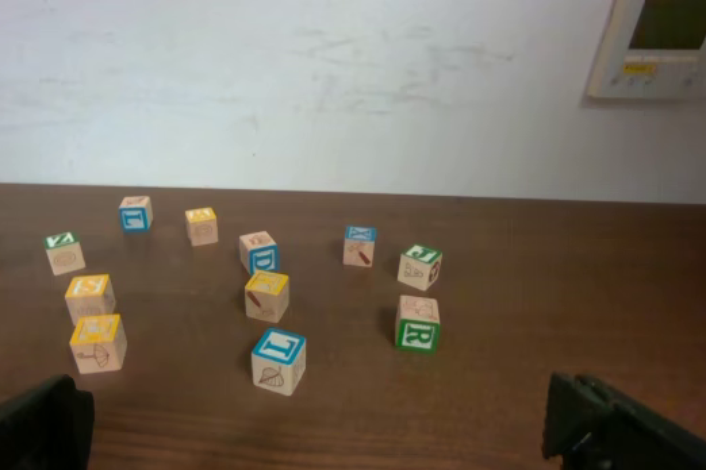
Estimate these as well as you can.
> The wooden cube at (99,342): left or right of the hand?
Left, as far as I can tell.
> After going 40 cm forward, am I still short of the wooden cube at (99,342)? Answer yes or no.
no
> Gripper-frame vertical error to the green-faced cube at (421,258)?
You'd move 12.0 cm down.
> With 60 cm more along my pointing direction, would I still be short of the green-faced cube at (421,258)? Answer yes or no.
no
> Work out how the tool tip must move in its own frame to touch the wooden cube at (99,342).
Move the gripper 14.2 cm left, 12.6 cm down and 18.3 cm forward.
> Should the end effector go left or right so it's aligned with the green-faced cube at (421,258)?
The answer is right.
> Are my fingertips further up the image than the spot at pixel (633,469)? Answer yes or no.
Yes.
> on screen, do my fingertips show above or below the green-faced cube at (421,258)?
In the camera image, the fingertips are below the green-faced cube at (421,258).
